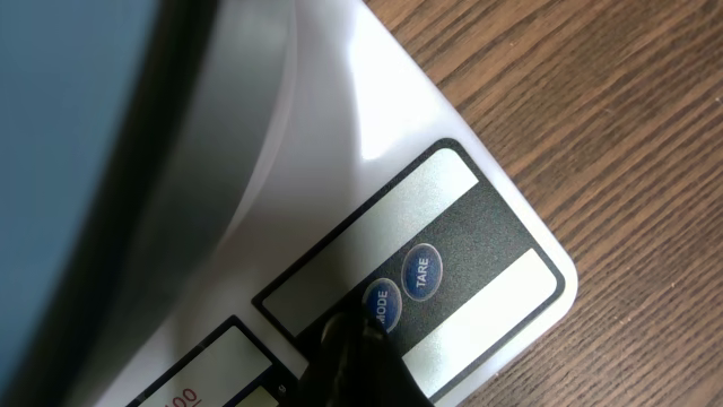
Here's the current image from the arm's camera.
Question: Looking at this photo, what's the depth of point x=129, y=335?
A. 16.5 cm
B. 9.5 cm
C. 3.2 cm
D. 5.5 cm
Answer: B.

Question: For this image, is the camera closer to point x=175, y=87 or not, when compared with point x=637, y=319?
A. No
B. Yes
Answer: B.

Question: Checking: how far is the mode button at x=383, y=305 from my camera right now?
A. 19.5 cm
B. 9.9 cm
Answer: B.

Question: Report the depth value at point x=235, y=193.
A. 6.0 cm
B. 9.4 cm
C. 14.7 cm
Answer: B.

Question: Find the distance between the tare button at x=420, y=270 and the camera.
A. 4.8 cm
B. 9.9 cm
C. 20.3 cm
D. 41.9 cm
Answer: B.

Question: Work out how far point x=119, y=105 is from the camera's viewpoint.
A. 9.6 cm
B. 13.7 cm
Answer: A.

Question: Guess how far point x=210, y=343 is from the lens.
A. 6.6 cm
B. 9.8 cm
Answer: B.

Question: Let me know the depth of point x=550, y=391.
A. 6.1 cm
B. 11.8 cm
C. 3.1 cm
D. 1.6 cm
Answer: B.

